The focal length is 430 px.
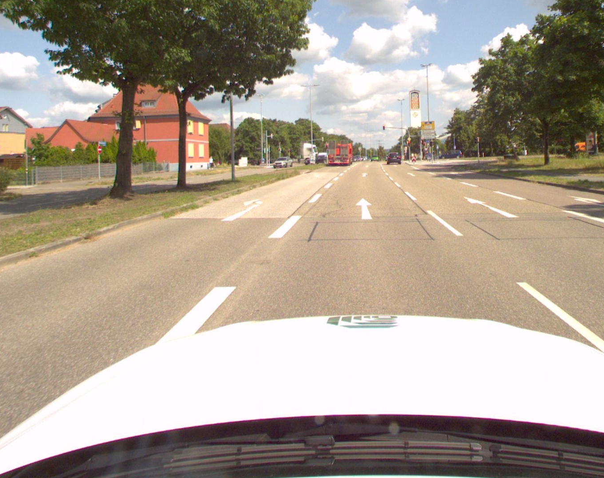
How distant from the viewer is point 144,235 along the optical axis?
9.01 metres

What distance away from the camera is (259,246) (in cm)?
748

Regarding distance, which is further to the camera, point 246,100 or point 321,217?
point 246,100

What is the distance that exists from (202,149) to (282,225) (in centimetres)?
4800

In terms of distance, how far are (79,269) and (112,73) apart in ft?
32.5

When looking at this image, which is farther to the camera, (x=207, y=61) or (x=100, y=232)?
(x=207, y=61)

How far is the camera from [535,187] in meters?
17.9

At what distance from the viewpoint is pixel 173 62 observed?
14.9m

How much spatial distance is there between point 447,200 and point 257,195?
7495 mm

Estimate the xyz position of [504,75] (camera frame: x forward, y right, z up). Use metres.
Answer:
(29.50, 15.38, 11.96)

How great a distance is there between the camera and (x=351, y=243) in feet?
24.5

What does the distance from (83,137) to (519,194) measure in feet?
139

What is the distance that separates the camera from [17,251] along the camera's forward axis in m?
7.42

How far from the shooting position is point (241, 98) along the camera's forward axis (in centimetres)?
2237

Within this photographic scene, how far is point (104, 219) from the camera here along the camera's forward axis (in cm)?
1055

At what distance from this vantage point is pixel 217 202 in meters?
15.0

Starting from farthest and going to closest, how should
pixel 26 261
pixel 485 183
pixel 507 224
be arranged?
pixel 485 183 > pixel 507 224 > pixel 26 261

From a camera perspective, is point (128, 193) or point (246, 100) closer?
point (128, 193)

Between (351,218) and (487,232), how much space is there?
333 centimetres

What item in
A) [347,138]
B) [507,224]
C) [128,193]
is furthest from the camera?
[347,138]

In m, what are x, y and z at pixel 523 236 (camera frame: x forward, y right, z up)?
(7.65, 4.08, 0.01)

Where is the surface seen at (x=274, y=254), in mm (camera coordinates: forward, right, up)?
(6779, -382, -201)

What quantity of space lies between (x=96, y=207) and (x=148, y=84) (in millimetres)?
5334
